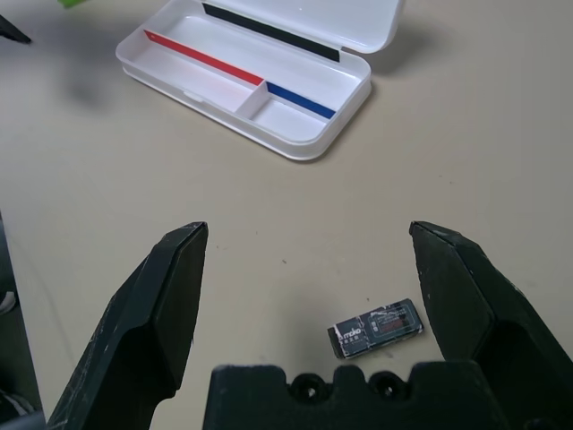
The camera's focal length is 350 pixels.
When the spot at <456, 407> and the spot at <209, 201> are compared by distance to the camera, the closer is the spot at <456, 407>.
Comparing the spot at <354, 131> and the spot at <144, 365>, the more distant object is the spot at <354, 131>.
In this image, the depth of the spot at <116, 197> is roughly 9.2 inches.
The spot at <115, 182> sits 9.4 inches from the camera.
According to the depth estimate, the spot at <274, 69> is 10.3 inches from the camera.
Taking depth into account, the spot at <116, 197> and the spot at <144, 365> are 7.1 inches apart.
